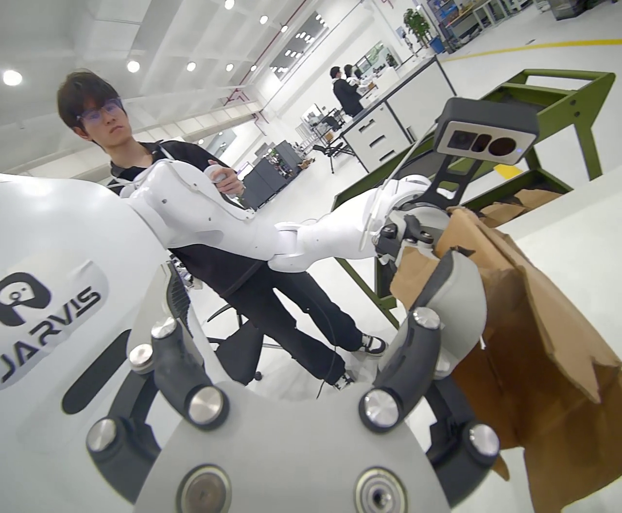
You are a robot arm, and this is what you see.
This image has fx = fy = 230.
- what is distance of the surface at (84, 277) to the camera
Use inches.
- Approximately 6.7 inches
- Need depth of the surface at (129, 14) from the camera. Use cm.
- Approximately 255.8 centimeters
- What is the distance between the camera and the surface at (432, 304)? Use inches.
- Approximately 3.2 inches
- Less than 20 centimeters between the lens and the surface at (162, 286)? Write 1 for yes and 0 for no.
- 1
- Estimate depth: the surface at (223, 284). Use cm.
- Approximately 83.7 centimeters
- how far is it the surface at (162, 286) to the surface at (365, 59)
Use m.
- Approximately 6.708 meters
